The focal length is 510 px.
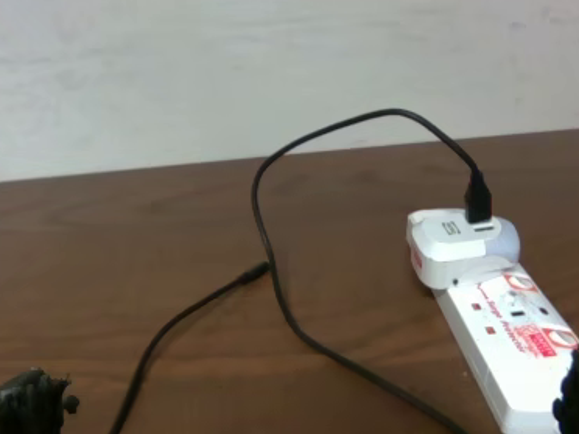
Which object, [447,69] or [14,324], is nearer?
[14,324]

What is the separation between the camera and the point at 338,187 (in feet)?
1.77

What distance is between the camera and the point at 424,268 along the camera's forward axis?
0.35 m

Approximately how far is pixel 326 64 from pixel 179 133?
0.19 m

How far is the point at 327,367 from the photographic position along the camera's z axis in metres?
0.32

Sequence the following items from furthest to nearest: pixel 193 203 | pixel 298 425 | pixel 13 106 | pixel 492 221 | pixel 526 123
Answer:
pixel 526 123 > pixel 13 106 > pixel 193 203 > pixel 492 221 > pixel 298 425

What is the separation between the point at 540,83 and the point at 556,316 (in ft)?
1.29

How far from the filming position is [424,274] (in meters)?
0.35

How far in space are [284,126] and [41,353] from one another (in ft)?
1.20

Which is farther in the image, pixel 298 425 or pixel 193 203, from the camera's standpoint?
pixel 193 203

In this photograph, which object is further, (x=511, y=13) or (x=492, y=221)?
(x=511, y=13)

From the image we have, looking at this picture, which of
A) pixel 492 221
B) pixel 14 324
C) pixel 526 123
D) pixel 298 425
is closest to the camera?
pixel 298 425

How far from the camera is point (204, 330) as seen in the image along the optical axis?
0.36 m

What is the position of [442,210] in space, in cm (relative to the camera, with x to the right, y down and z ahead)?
(11.9, -0.5, 38.9)

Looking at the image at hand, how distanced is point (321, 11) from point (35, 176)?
0.40m

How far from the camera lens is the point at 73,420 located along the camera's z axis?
305mm

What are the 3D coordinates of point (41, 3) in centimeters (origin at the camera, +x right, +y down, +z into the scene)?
(-25.8, -22.2, 53.0)

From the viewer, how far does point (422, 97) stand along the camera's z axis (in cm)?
60.0

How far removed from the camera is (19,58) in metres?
0.56

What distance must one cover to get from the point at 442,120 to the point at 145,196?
0.36 meters

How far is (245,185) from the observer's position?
0.56 meters

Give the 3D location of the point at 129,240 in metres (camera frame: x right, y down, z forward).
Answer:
(-0.152, 0.022, 0.483)

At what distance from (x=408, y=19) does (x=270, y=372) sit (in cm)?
41.9
